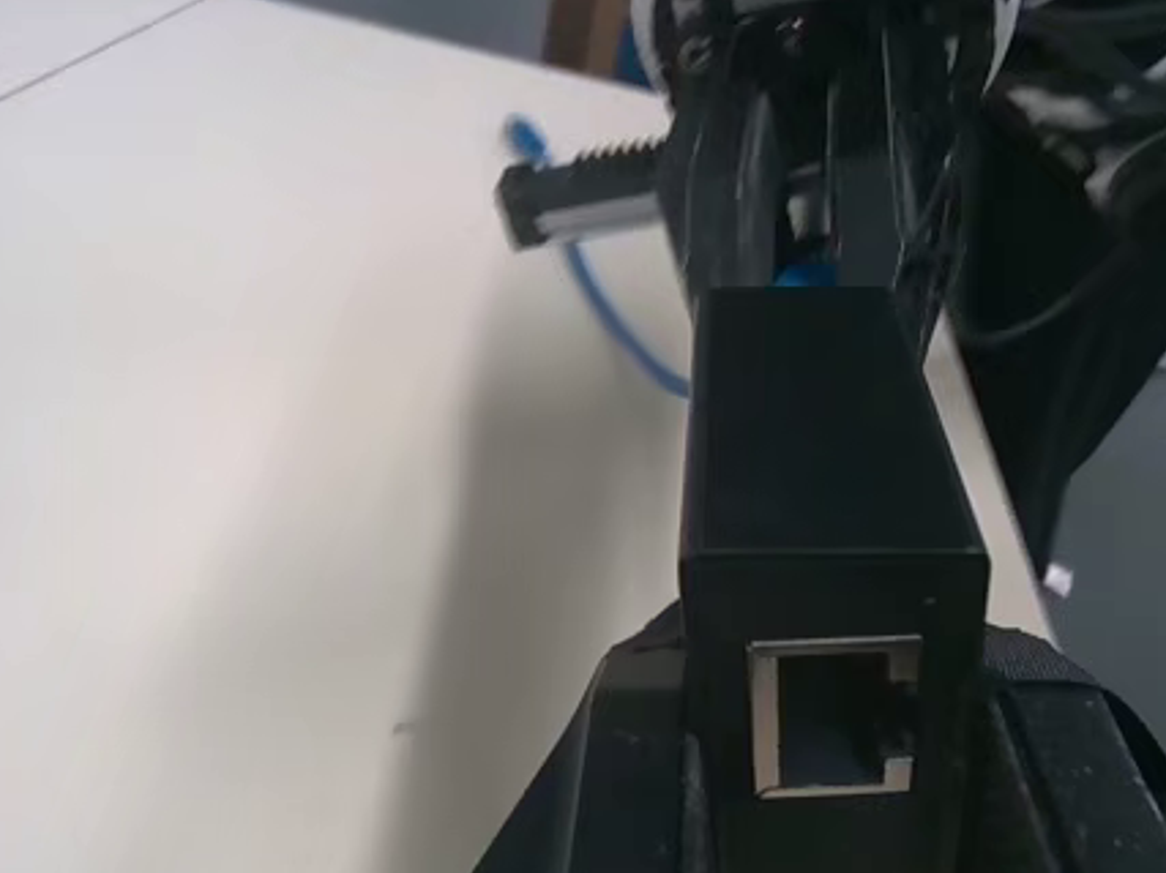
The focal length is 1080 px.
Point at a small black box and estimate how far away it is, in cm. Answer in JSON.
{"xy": [834, 563], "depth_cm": 7.0}
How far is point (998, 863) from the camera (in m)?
0.072
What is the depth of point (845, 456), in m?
0.081
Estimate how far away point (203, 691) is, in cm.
21.6
